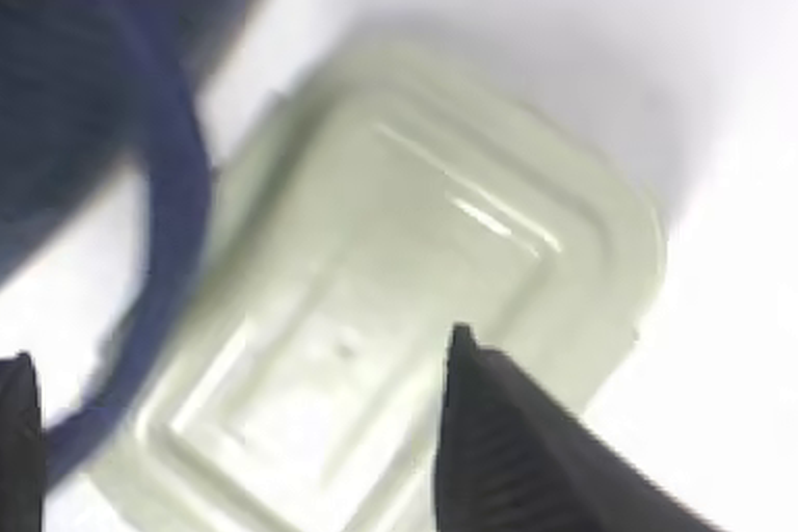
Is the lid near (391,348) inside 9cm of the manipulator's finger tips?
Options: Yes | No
No
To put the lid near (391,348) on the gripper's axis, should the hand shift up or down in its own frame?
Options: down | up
down
